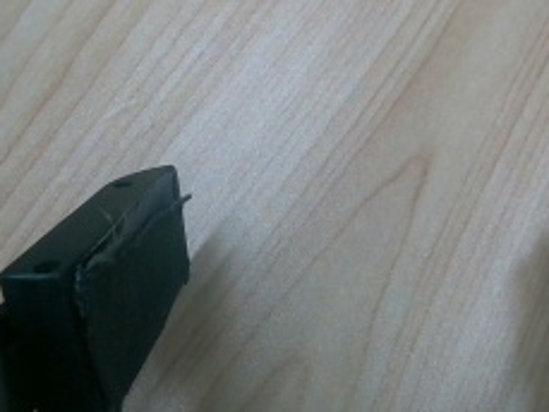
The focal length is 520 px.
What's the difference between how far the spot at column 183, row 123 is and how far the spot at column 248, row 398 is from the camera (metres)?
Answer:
approximately 0.027 m
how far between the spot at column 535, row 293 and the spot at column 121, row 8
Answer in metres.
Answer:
approximately 0.119 m
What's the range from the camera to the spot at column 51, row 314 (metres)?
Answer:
approximately 0.065 m
